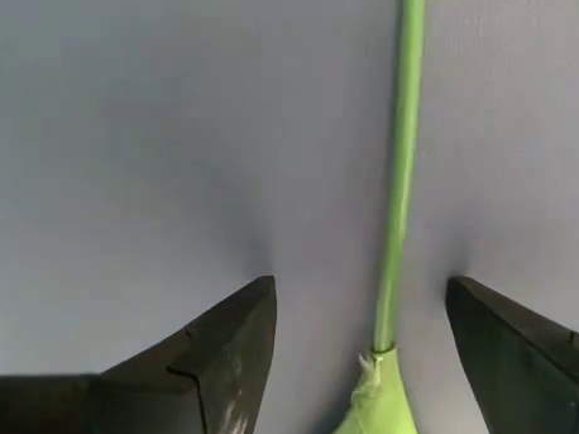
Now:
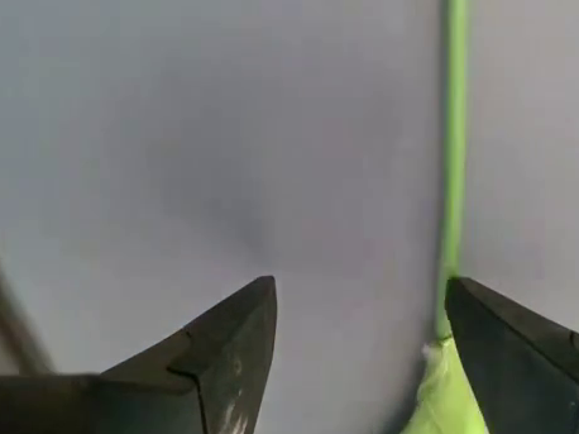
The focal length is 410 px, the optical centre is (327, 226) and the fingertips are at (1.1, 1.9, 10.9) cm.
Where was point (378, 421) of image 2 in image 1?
[311, 423]
